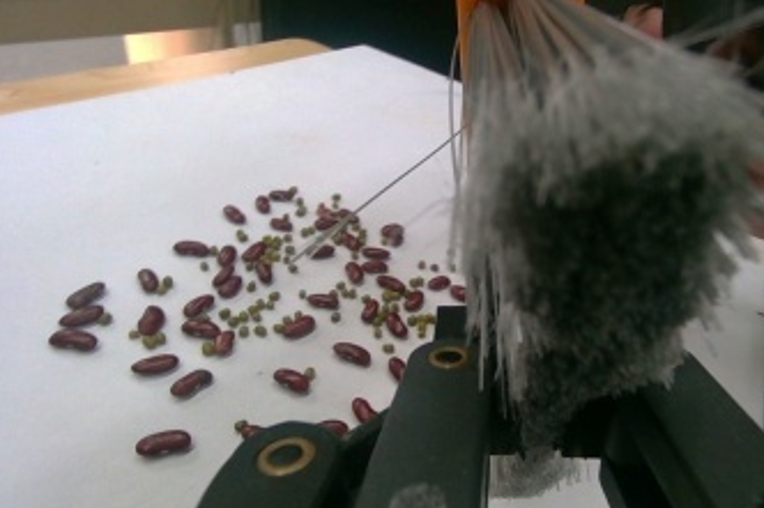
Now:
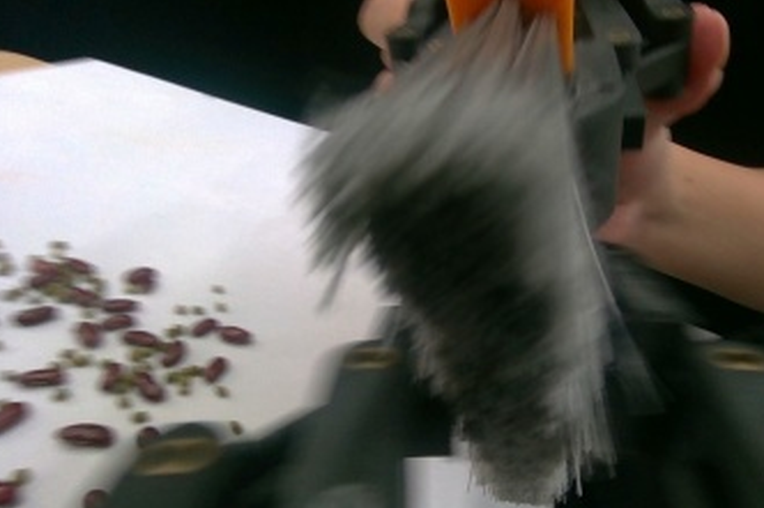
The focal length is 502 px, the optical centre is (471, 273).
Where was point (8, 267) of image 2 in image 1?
[303, 210]
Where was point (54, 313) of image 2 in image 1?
[332, 252]
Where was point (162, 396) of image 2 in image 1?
[405, 334]
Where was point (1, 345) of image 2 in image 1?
[299, 271]
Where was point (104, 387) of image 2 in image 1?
[364, 318]
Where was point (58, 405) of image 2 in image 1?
[334, 325]
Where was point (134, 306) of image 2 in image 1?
[387, 256]
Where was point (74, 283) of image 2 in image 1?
[345, 230]
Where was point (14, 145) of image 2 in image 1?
[309, 114]
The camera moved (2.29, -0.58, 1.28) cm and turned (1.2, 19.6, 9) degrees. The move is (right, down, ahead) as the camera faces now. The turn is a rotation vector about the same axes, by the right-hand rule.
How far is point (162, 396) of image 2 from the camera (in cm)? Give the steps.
Same point in image 1: (405, 334)
Lens distortion: small
Corrected for the turn = (405, 334) rotated by (-1.2, -19.6, -9) degrees = (228, 377)
Disparity in x = 228 - 162 = 66 px
Pixels from centre = 228 - 471 = -243 px
Depth = (focal length * move right - pixels from centre * move ahead) / disparity = (502 * 2.29 - (-243) * 1.28) / 66 = (1149.58 - (-311.04)) / 66 = 1460.62 / 66 = 22.1 cm
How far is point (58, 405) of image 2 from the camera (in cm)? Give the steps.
Same point in image 1: (334, 325)
Lens distortion: small
Corrected for the turn = (334, 325) rotated by (-1.2, -19.6, -9) degrees = (135, 385)
Disparity in x = 135 - 58 = 77 px
Pixels from centre = 135 - 471 = -336 px
Depth = (focal length * move right - pixels from centre * move ahead) / disparity = (502 * 2.29 - (-336) * 1.28) / 77 = (1149.58 - (-430.08)) / 77 = 1579.66 / 77 = 20.5 cm
